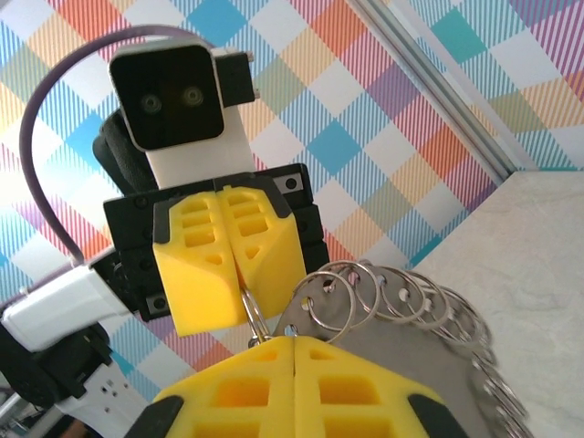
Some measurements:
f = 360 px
Of the spot at pixel <138, 183> and the spot at pixel <72, 89>, the camera is closer to the spot at pixel <138, 183>.
Between the spot at pixel <20, 265> and the spot at pixel <205, 72>, the one more in the foreground is the spot at pixel <205, 72>.
As the crow flies, the spot at pixel <245, 143> to the spot at pixel <205, 72> is 39 mm.
The spot at pixel <245, 143> lies at roughly 177 mm from the camera.
For the spot at pixel <405, 125> versus the spot at pixel <33, 335>, closer to the camera is the spot at pixel <33, 335>.
Straight-line distance, the spot at pixel <405, 125> to the spot at pixel <33, 335>: 733 mm.
